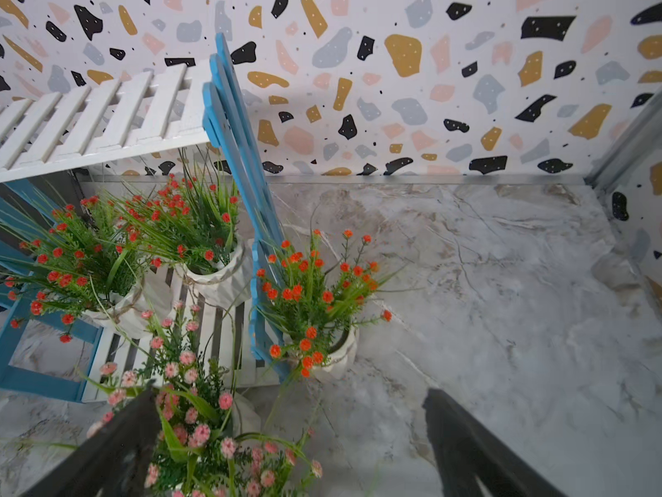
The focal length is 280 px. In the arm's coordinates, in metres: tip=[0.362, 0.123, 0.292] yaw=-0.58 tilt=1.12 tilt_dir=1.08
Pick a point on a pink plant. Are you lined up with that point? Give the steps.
Pink plant: pixel (225, 401)
Going straight down, the gripper lands at: (337, 451)
Gap right in the picture ≈ -0.076 m
Gap up in the picture ≈ 0.023 m
Picture right, in the arm's axes = (cos(yaw), sin(yaw)) = (cos(-0.58), sin(-0.58)) = (0.836, -0.548)
Picture up, in the arm's axes = (-sin(yaw), cos(yaw)) = (0.548, 0.836)
Move = gap right × picture right + gap up × picture up = -0.076 × (0.836, -0.548) + 0.023 × (0.548, 0.836) = (-0.051, 0.061) m
New position = tip + move = (0.362, 0.123) + (-0.051, 0.061) = (0.311, 0.184) m
Distance to move = √((-0.051)² + 0.061²) = 0.080 m
Lined up (within 0.02 m)? 0.080 ≥ 0.02, so no
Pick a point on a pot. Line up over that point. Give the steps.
Pot: pixel (147, 295)
Going straight down, the gripper lands at: (337, 451)
Gap right in the picture ≈ -0.234 m
Gap up in the picture ≈ 0.157 m
Picture right, in the arm's axes = (cos(yaw), sin(yaw)) = (cos(-0.58), sin(-0.58)) = (0.836, -0.548)
Picture up, in the arm's axes = (-sin(yaw), cos(yaw)) = (0.548, 0.836)
Move = gap right × picture right + gap up × picture up = -0.234 × (0.836, -0.548) + 0.157 × (0.548, 0.836) = (-0.110, 0.259) m
New position = tip + move = (0.362, 0.123) + (-0.110, 0.259) = (0.252, 0.382) m
Distance to move = √((-0.110)² + 0.259²) = 0.281 m
Lined up before moving (within 0.02 m)? 0.281 ≥ 0.02, so no
